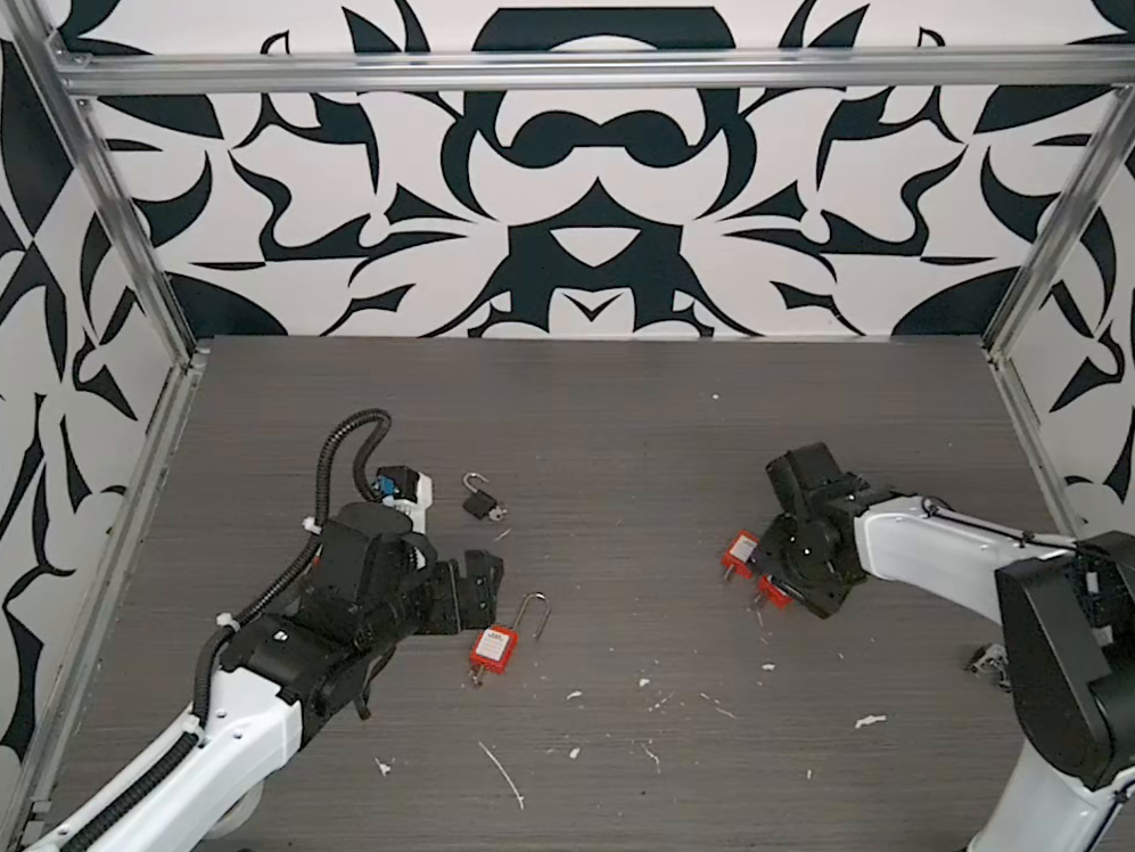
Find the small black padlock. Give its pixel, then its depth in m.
(479, 502), 1.066 m
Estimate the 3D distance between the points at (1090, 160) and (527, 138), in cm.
68.3
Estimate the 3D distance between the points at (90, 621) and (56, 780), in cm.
20.3
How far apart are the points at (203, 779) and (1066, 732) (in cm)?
50.0
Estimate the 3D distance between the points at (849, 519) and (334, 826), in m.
0.56
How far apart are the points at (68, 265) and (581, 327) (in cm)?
66.7
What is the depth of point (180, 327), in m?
1.25
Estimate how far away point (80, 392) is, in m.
1.04
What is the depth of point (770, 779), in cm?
86.2
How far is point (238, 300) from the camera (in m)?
1.23
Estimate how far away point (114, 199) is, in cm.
107.6
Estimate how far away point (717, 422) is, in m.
1.17
